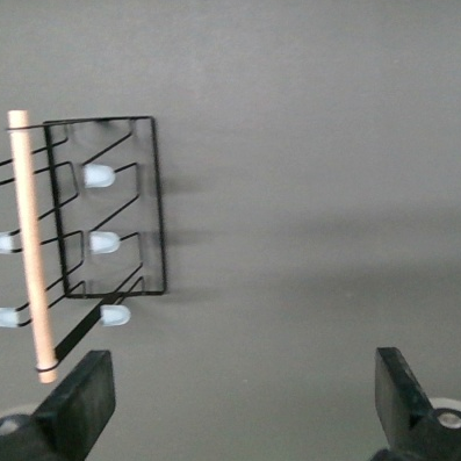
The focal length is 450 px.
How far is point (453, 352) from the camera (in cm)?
59.2
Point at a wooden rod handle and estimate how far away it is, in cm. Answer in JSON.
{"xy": [47, 365], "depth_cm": 41.9}
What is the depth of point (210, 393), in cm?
60.9
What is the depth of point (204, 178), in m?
0.551
